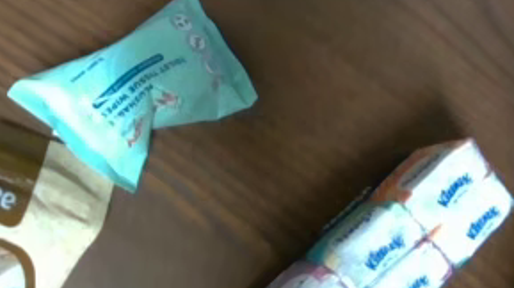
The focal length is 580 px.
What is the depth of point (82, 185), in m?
0.348
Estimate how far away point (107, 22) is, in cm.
36.6
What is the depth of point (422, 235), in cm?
31.6
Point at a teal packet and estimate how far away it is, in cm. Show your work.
Location: (166, 80)
Edges: (64, 143), (222, 40)
Apparent size = sqrt((222 - 64)**2 + (143 - 40)**2) = 189 px
True size ~ 11.5 cm
Depth = focal length * true size / apparent size = 580 * 11.5 / 189 = 35.3 cm
